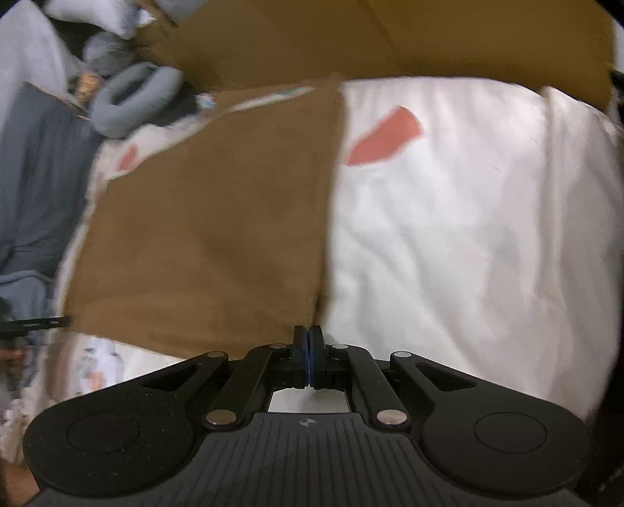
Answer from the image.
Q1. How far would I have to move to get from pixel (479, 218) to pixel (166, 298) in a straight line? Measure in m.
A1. 0.266

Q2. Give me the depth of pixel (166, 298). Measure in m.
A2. 0.252

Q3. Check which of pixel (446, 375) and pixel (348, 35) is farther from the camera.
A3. pixel (348, 35)

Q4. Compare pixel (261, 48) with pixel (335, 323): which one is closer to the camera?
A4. pixel (335, 323)

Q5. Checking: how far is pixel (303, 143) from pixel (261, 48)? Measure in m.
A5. 0.309

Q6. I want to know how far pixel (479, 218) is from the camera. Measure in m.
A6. 0.151

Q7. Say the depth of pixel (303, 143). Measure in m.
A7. 0.250

